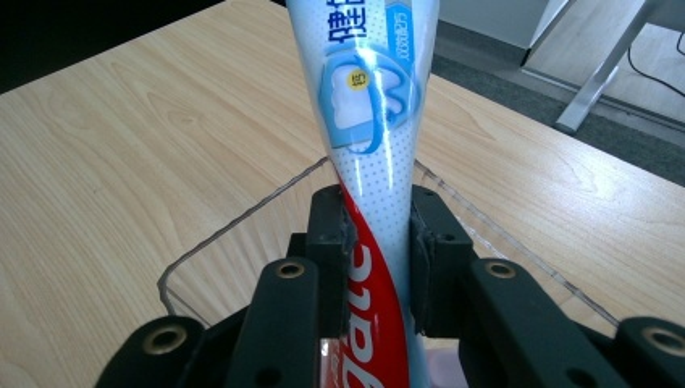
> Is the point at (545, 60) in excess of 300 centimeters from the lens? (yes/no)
no
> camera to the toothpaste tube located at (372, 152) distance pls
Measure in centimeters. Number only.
8
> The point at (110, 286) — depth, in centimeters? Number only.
21
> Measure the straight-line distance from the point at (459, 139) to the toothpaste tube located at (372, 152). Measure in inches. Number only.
9
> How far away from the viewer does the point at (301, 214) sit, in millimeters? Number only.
246
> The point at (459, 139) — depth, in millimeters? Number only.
291
